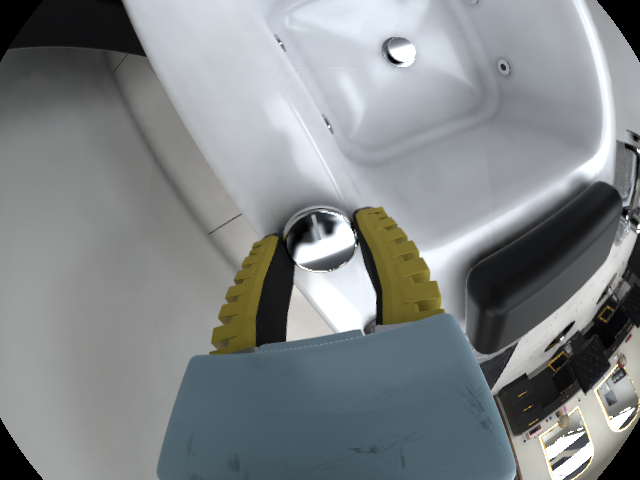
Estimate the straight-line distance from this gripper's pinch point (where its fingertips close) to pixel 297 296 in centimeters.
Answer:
60.3

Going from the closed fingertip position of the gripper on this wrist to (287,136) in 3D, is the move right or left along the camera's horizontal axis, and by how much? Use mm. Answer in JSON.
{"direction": "left", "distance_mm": 20}

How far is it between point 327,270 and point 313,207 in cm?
4.5

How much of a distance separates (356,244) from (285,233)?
0.145 ft

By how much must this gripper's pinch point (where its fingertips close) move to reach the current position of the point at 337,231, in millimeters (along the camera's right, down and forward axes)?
(9, -8, -10)

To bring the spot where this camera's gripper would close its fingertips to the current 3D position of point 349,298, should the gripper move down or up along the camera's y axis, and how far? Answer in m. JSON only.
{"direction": "down", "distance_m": 0.048}

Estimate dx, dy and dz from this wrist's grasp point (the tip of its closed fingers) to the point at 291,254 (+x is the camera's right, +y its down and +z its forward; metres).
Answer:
(-0.019, 0.007, -0.002)

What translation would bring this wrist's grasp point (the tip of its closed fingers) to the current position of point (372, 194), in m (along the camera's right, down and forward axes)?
(0.052, -0.049, 0.075)

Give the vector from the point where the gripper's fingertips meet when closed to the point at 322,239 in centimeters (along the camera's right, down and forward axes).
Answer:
(0.0, -0.3, -0.7)

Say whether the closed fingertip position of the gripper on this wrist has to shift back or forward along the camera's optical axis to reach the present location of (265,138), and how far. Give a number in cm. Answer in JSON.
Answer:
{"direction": "back", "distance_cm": 2.3}

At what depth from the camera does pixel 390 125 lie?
32.6 centimetres

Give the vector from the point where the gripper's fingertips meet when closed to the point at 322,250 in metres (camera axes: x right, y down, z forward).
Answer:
(0.000, 0.004, -0.003)

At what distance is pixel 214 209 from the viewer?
1.796 ft

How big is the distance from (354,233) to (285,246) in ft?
0.142

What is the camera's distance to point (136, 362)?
0.239 meters

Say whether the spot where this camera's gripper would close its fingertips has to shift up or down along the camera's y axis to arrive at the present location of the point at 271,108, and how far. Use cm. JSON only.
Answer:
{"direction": "up", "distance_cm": 7.8}

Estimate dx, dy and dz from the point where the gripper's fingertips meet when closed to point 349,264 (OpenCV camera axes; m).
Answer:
(0.021, 0.016, 0.024)

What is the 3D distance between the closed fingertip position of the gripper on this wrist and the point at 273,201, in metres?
0.042

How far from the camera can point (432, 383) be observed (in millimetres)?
32

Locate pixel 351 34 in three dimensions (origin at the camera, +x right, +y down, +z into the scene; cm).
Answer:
(5.1, -33.1, 24.4)
